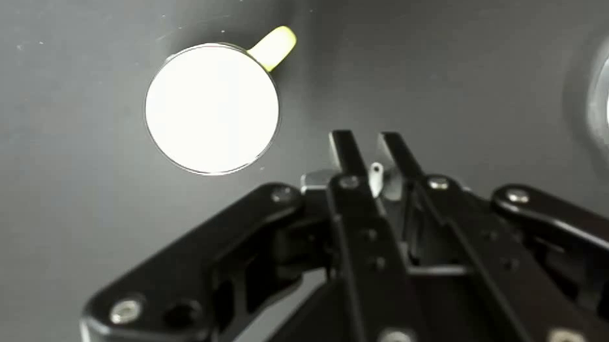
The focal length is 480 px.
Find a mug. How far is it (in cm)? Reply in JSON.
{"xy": [212, 103], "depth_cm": 33.7}
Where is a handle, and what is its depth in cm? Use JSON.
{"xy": [270, 51], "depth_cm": 34.4}
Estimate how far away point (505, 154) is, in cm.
46.2
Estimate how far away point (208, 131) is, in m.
0.341
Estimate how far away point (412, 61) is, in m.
0.432
